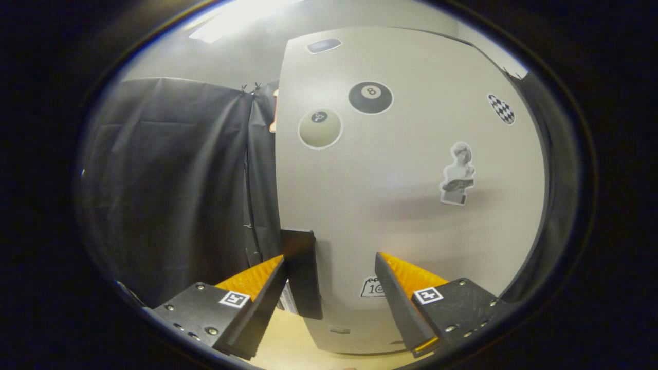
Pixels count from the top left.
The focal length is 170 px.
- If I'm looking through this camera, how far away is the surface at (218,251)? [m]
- Roughly 0.640m.
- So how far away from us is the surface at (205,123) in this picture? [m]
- 0.589m or so.
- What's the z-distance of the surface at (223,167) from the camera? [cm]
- The depth is 71.5cm.
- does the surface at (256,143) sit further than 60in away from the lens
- No.
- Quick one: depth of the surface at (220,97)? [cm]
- Estimated at 63.4cm.
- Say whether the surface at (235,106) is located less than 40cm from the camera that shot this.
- No.
